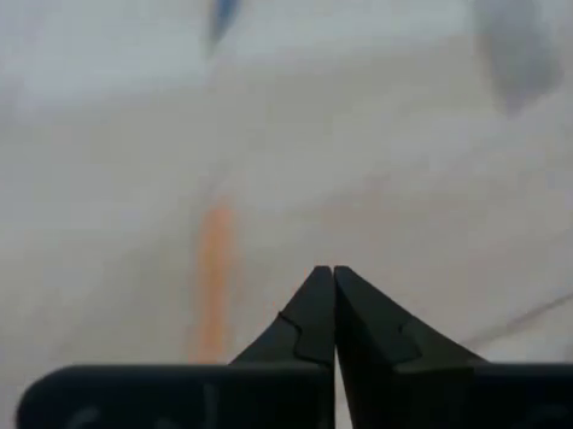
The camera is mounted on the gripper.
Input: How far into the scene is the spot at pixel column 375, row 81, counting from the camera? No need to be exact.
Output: I'd estimate 22 cm.
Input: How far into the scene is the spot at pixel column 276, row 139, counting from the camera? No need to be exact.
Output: I'd estimate 21 cm.
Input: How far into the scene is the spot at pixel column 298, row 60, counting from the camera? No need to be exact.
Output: I'd estimate 21 cm.
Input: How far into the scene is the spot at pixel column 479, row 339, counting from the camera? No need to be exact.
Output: I'd estimate 24 cm.
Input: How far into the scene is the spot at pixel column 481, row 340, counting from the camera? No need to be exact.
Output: I'd estimate 24 cm.
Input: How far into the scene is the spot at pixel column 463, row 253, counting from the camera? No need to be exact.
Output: I'd estimate 24 cm.
